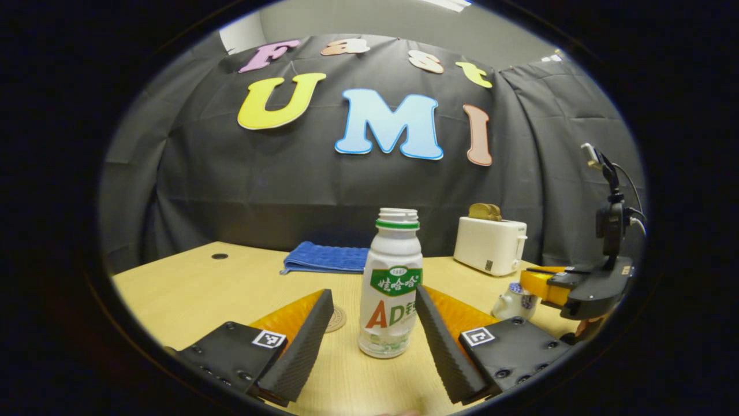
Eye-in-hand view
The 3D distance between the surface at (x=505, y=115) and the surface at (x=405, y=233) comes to 104.3 cm.
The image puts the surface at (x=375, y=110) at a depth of 55.2 cm.
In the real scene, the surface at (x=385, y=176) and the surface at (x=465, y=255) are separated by 38.1 cm, point to point.
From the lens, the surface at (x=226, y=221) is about 53.6 cm away.
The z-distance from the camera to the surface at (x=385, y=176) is 57.4 cm.
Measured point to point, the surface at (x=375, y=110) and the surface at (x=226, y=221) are 70.2 cm apart.
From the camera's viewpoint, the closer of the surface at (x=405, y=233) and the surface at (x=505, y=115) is the surface at (x=405, y=233).
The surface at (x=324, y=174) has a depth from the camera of 55.4 cm.
